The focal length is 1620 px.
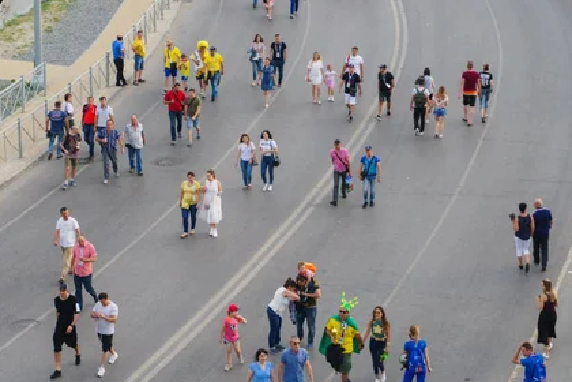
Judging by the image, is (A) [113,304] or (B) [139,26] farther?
(B) [139,26]

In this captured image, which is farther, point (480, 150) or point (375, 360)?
point (480, 150)

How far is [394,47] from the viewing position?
41833mm

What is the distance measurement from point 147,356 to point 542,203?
8892 mm

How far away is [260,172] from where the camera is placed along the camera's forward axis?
32696 millimetres

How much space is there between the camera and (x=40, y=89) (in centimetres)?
3865

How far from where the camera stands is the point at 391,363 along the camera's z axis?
24702 mm

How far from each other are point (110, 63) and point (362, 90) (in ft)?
20.5

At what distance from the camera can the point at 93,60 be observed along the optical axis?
41.4 meters

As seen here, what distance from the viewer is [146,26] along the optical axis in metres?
42.8

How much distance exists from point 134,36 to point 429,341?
18.5 m

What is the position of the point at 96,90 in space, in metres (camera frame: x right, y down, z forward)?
(-4.50, -2.37, 38.39)

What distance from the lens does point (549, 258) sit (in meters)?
28.8

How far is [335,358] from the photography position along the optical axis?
920 inches

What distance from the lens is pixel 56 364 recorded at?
24.3 metres

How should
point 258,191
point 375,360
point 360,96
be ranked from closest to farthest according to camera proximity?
point 375,360
point 258,191
point 360,96

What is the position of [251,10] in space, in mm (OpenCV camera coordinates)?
(-975, -5068, 45524)

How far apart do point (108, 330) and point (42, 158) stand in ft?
35.5

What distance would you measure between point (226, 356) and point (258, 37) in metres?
14.2

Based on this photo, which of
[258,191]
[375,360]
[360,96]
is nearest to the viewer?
[375,360]

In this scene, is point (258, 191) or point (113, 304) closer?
point (113, 304)

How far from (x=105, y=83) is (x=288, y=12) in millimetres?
7978

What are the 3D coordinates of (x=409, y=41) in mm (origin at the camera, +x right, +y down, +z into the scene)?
(3224, -3900, 42363)
